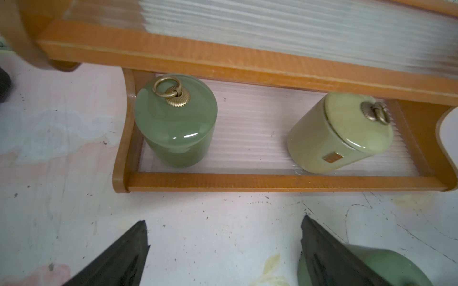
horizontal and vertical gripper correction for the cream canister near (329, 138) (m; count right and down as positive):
(0.109, -0.013)
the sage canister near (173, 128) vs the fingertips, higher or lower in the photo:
higher
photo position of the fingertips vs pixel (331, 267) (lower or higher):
higher
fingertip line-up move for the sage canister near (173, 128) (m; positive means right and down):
(-0.044, -0.034)
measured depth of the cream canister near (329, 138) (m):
0.169
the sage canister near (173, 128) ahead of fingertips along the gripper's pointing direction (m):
0.063
